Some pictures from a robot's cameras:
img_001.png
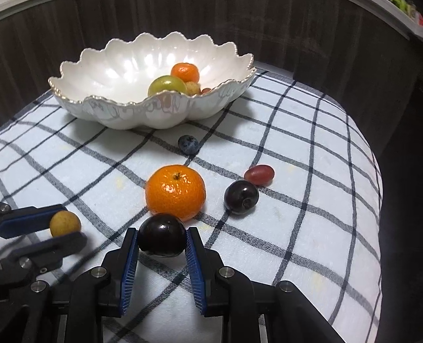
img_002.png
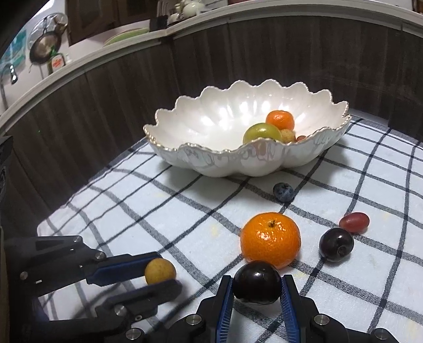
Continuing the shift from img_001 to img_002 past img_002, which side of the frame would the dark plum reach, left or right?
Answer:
right
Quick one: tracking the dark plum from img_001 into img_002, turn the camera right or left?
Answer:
right
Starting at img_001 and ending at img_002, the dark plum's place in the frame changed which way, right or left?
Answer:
right
